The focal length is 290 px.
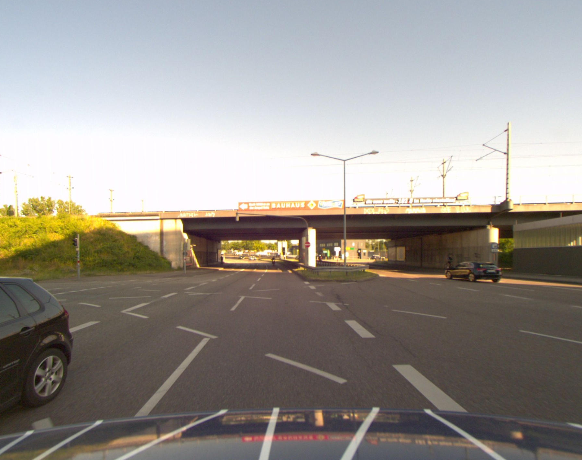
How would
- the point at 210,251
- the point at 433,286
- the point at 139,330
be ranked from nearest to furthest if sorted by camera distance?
the point at 139,330 < the point at 433,286 < the point at 210,251

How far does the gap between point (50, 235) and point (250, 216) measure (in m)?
21.7

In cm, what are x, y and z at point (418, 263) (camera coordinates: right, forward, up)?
(2035, 4840, -552)

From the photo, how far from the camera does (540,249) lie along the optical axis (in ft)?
91.3

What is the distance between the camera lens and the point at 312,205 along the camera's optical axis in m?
33.8

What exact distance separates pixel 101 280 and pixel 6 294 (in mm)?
22800

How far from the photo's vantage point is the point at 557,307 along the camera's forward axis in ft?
34.5

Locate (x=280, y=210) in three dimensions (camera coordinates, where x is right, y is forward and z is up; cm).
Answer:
(-133, 3399, 206)

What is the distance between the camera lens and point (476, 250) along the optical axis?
116 feet

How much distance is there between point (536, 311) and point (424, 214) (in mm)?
26934

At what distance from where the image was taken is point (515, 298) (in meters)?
12.6

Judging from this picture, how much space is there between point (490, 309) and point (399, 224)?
86.6 ft

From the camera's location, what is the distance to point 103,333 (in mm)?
6296

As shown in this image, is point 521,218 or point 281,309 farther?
point 521,218

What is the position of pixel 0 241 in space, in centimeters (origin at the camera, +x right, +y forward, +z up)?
(-2981, 2866, -122)

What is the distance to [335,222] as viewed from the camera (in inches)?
1403

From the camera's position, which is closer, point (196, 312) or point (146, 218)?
point (196, 312)

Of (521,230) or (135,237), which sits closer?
(521,230)

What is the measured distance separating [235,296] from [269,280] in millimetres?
8729

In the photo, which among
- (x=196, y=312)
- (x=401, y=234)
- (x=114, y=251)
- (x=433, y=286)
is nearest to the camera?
(x=196, y=312)

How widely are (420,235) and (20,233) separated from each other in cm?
5365

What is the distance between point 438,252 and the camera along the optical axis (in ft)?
140

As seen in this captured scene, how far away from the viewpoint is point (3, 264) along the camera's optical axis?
25732mm
